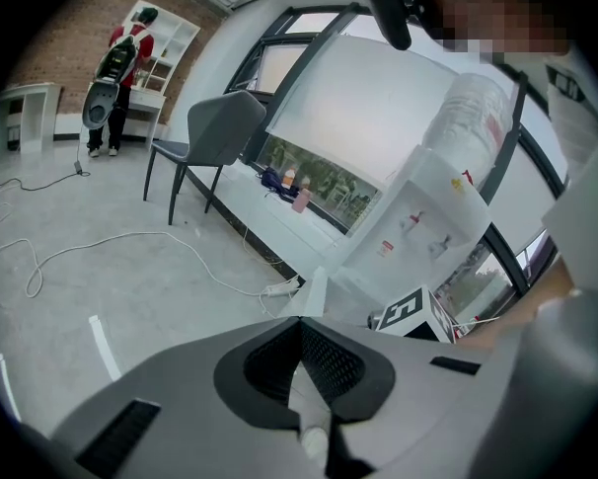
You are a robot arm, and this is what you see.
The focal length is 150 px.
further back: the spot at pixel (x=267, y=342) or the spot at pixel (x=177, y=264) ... The spot at pixel (x=177, y=264)
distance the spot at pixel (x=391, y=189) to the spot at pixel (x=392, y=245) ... 15.6 centimetres
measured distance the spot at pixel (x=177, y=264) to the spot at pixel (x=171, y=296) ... 18.9 centimetres
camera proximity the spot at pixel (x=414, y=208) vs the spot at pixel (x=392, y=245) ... The spot at pixel (x=414, y=208)
